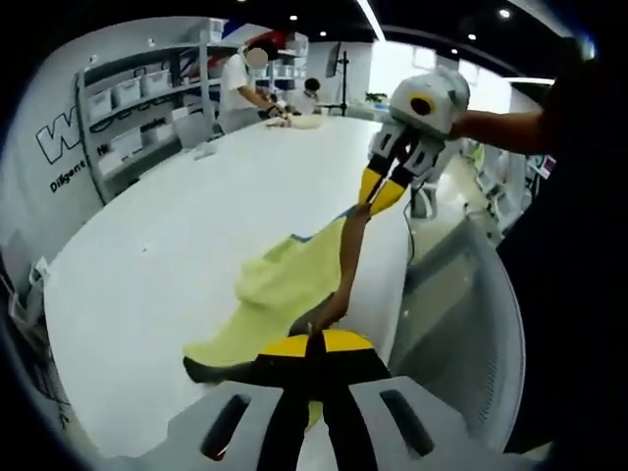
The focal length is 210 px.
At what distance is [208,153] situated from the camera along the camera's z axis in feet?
2.970

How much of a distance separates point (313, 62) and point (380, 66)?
172.2 cm

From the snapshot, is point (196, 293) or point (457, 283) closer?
point (457, 283)

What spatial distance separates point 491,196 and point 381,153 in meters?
1.882

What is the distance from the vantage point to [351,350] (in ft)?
0.267

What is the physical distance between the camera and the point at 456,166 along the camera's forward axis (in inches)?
126.63

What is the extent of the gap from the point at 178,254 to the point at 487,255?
59.2 centimetres

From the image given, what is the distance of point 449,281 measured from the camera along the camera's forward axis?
0.939 ft

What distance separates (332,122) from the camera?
1.519 meters

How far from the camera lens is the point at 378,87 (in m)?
4.223

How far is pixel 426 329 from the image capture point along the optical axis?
272 millimetres

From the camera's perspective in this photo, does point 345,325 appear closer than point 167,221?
Yes

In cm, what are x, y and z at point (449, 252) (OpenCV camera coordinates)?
(22.9, 3.2, 30.9)

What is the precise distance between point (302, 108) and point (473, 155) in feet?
11.950

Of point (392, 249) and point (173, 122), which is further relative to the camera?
point (173, 122)

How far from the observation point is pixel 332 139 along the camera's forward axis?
3.488 feet

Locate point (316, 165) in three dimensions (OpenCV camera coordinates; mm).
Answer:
(-6, -264, 767)
